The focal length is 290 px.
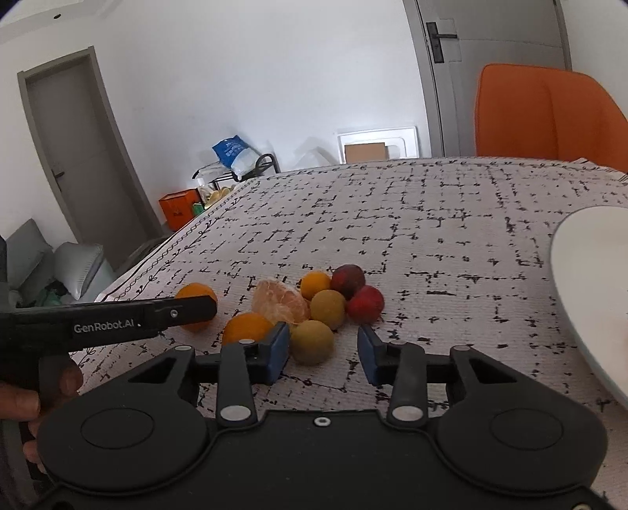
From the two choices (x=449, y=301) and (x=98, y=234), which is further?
(x=98, y=234)

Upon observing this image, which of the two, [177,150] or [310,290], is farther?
[177,150]

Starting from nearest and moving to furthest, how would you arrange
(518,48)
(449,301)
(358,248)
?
(449,301) < (358,248) < (518,48)

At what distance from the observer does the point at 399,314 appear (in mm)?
187

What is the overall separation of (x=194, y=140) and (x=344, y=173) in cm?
197.6

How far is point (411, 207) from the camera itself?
0.292 meters

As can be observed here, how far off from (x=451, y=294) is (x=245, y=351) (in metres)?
0.149

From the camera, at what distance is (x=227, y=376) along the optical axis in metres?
0.071

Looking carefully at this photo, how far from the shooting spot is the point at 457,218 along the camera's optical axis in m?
0.254

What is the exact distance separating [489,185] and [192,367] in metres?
0.338

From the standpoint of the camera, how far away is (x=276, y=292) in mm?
208

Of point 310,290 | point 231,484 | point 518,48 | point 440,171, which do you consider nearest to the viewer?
point 231,484

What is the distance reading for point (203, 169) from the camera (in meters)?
1.816

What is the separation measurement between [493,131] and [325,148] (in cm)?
132.6

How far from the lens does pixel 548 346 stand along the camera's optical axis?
129 millimetres

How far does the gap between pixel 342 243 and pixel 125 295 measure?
0.854ft

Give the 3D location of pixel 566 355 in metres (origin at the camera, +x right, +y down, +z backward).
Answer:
(0.142, 0.056, -0.119)

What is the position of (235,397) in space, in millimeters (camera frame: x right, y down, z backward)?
(-21, 33, -62)

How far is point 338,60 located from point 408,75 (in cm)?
38.5

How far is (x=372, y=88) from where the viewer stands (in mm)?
1376

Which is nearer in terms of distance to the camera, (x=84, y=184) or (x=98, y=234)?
(x=84, y=184)

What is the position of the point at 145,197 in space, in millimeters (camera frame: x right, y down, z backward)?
(-1616, -562, -2271)

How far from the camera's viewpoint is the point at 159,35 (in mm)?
1435
